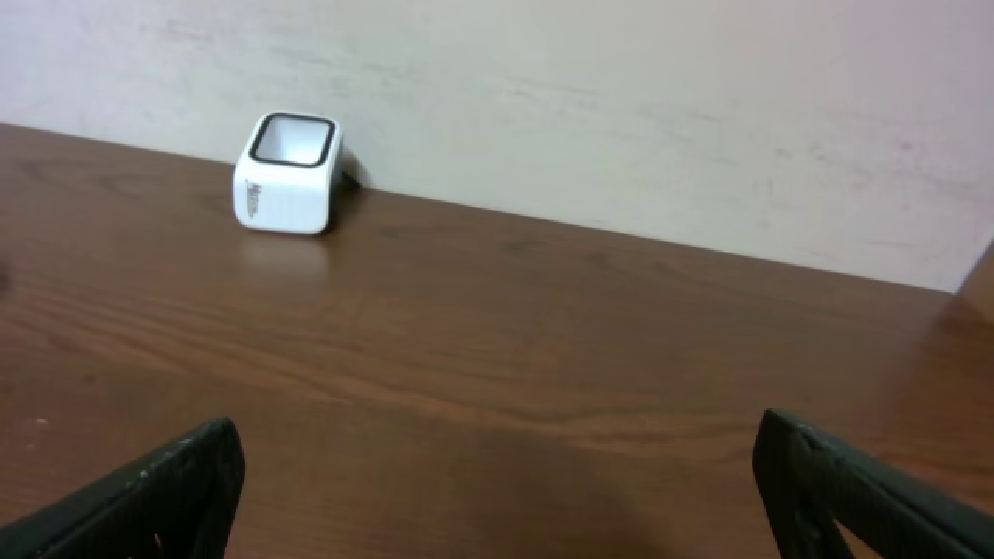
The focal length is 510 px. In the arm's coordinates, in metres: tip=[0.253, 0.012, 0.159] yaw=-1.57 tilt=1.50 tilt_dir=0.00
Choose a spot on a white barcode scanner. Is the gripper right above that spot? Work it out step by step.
White barcode scanner: at (288, 168)
Spot straight below the gripper: below the image
Gap right in the image: about -0.182 m
Gap up in the image: about 0.381 m
Image right, in the arm's axes = (cos(yaw), sin(yaw)) = (cos(-1.57), sin(-1.57)) = (0.001, -1.000)
Image up, in the arm's axes = (-sin(yaw), cos(yaw)) = (1.000, 0.001)
Move = gap right * image right + gap up * image up = -0.182 * (0.001, -1.000) + 0.381 * (1.000, 0.001) = (0.381, 0.182) m
Goal = tip + move = (0.253, 0.012) + (0.381, 0.182) = (0.634, 0.194) m
Length of the move = sqrt(0.381^2 + 0.182^2) = 0.422 m
Lined up (within 0.02 m)? 0.422 >= 0.02, so no
